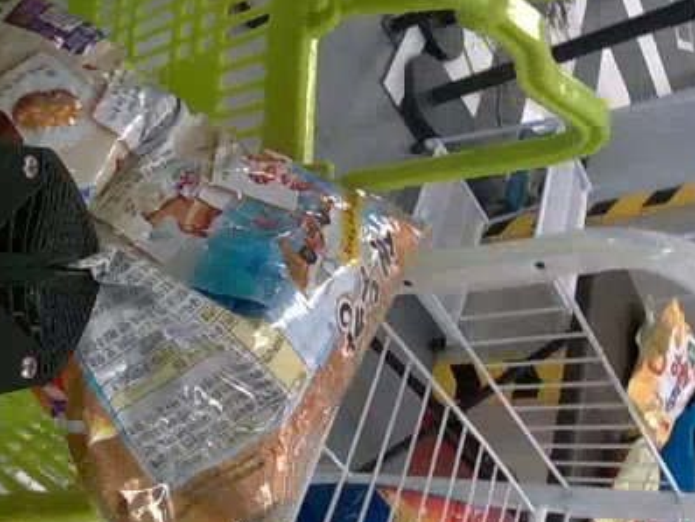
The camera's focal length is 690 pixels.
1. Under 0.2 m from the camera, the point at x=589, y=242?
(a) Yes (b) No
b
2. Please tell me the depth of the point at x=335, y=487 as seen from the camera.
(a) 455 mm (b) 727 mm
a
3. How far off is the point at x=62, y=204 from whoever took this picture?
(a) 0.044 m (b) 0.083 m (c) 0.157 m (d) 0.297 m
c
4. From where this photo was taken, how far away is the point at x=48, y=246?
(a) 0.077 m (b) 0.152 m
b
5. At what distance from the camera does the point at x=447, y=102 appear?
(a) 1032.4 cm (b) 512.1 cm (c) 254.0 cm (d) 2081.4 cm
c
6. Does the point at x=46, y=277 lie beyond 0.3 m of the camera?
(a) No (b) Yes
a
